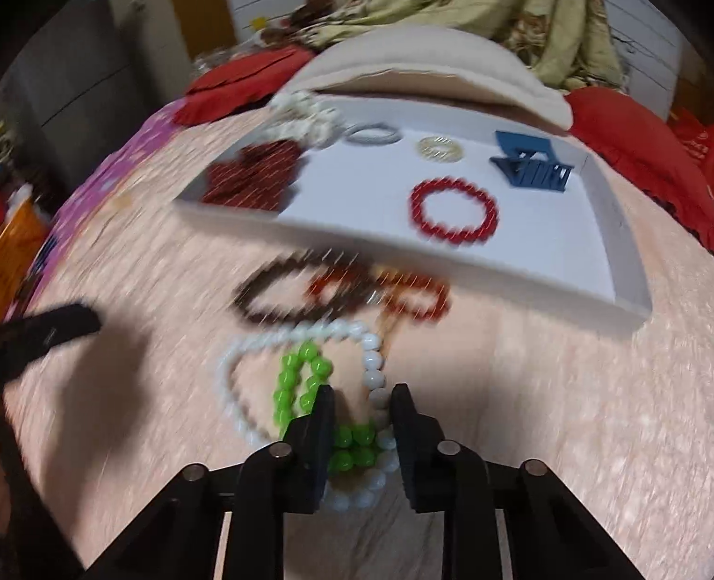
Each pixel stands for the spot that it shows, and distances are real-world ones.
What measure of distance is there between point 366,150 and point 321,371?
0.675ft

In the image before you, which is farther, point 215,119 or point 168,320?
point 215,119

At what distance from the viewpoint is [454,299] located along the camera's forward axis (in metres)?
0.148

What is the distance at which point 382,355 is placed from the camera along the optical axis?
0.134 m

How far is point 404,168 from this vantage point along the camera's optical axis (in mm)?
221

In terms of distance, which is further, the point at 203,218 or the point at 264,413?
the point at 203,218

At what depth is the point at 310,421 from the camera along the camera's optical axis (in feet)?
0.307

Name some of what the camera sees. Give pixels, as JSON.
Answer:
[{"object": "green bead bracelet", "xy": [293, 387]}, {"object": "white bead bracelet", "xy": [242, 387]}]

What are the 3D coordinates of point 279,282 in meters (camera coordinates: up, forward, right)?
(0.005, 0.167, -0.046)

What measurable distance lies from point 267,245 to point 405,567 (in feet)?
0.644

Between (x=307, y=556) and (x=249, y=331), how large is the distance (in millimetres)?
118

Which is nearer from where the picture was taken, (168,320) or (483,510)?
(483,510)

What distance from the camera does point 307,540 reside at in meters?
0.085

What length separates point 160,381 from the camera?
0.135 meters

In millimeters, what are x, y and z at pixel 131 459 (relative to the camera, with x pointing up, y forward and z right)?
(-93, 107, -133)

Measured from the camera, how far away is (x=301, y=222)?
157 millimetres

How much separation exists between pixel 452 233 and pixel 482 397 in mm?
98

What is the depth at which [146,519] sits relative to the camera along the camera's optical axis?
1.51 inches
